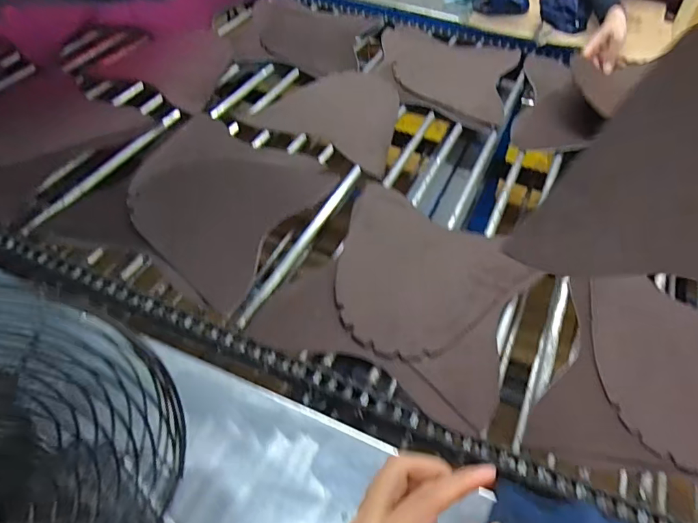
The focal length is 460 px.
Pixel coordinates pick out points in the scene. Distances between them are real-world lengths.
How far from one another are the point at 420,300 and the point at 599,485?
0.847ft

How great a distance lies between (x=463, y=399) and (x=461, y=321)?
89 millimetres

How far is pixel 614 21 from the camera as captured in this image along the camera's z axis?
0.795m

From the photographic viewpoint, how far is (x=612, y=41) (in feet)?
2.589

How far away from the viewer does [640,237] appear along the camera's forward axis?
0.328 metres

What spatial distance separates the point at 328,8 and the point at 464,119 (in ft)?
1.638

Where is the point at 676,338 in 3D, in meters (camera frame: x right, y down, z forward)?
(0.379, 0.090, 0.492)

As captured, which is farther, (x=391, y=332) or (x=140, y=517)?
(x=391, y=332)

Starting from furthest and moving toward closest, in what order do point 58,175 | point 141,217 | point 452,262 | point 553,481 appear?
point 58,175, point 141,217, point 452,262, point 553,481

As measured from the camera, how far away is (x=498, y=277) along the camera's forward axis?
568 mm

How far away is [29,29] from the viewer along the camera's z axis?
1002 mm

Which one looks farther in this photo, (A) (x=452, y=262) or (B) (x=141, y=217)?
(B) (x=141, y=217)

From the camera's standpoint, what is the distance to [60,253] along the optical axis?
63.3 centimetres

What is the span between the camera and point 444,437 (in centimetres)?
45.8

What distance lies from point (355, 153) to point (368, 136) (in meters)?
0.047

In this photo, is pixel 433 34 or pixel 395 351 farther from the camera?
pixel 433 34

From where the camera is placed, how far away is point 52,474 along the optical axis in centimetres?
28.7

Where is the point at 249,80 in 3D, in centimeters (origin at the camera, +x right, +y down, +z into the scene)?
(-18.6, -34.2, 88.6)

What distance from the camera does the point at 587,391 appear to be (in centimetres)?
47.8

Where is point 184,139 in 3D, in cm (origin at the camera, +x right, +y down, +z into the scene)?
(-25.5, -19.1, 74.4)

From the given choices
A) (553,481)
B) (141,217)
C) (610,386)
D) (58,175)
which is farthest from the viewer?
(58,175)

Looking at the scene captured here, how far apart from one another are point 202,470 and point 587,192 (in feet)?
1.331

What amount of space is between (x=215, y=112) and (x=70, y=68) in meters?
0.314
